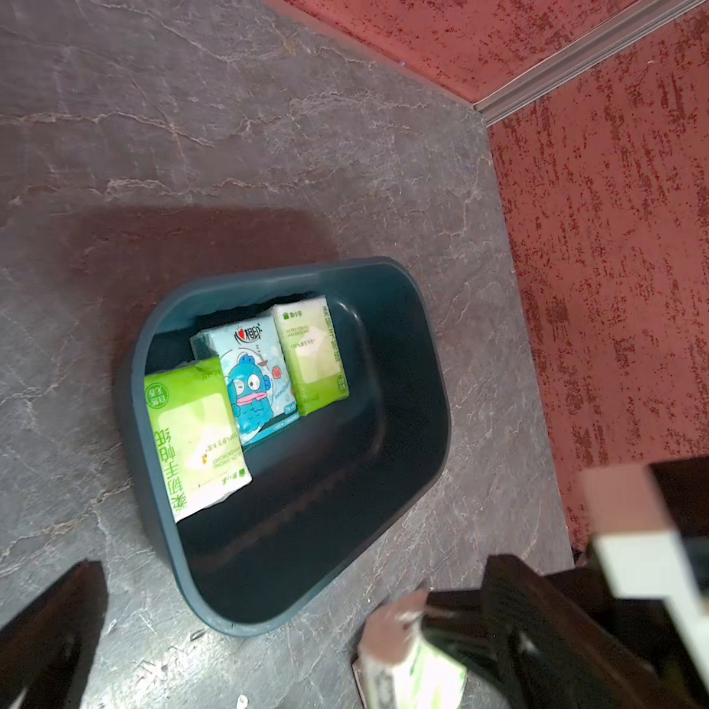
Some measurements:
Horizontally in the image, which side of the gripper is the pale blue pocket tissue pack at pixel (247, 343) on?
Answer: left
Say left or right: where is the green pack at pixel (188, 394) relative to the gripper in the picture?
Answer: left
